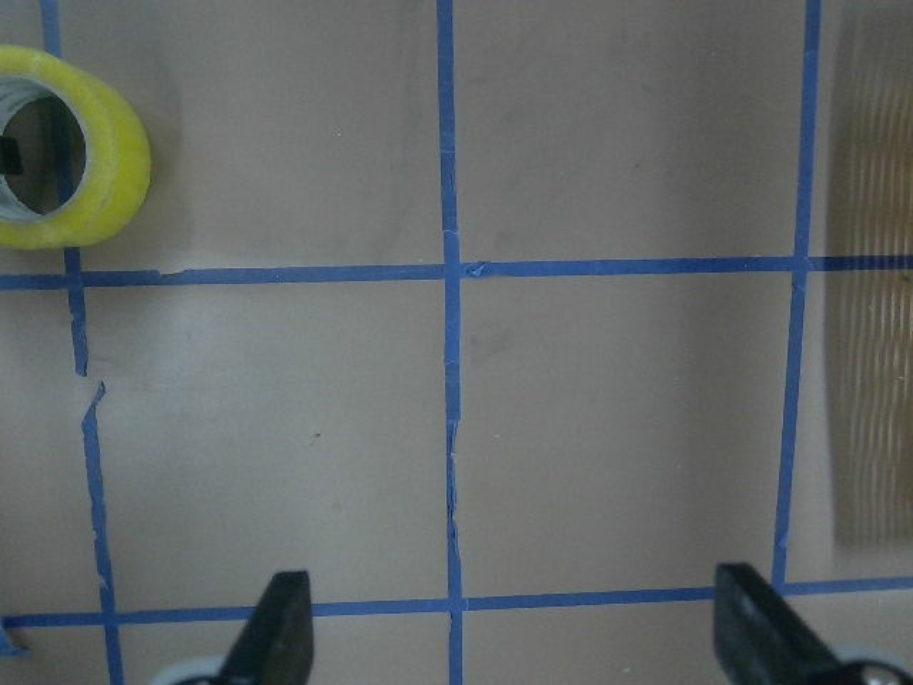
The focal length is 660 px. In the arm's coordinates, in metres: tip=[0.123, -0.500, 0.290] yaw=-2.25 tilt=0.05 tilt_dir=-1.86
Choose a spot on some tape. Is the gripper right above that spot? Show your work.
Tape: at (109, 196)
Going straight down, the gripper lands at: (458, 388)
Error right in the image ≈ -0.198 m
Error up in the image ≈ 0.126 m
Image right, in the arm's axes = (cos(yaw), sin(yaw)) = (cos(-2.25), sin(-2.25)) = (-0.628, -0.778)
Image up, in the arm's axes = (-sin(yaw), cos(yaw)) = (0.778, -0.628)
Move = error right × image right + error up × image up = -0.198 × (-0.628, -0.778) + 0.126 × (0.778, -0.628) = (0.222, 0.075) m
Goal = tip + move = (0.123, -0.500) + (0.222, 0.075) = (0.345, -0.425) m
Distance to move = √(0.222² + 0.075²) = 0.234 m
Lined up (within 0.02 m)? 0.234 ≥ 0.02, so no
